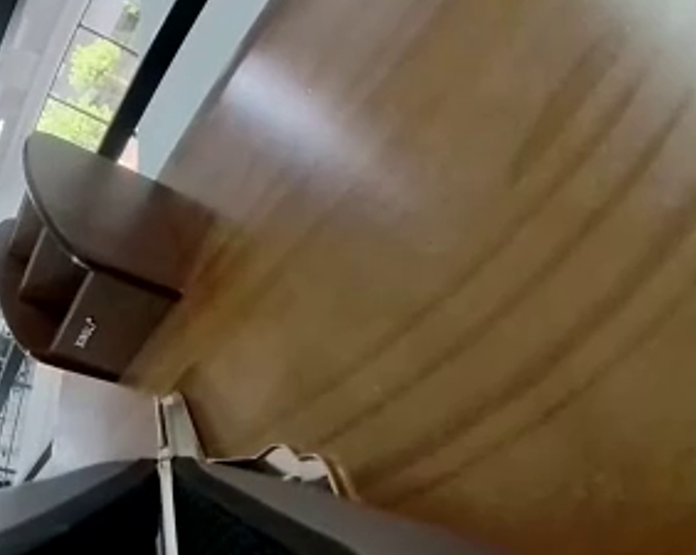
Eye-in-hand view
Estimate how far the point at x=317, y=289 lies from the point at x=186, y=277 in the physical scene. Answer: 112 millimetres
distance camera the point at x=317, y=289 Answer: 141 millimetres
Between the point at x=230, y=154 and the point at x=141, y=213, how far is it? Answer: 80 millimetres
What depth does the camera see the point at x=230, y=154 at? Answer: 231 millimetres
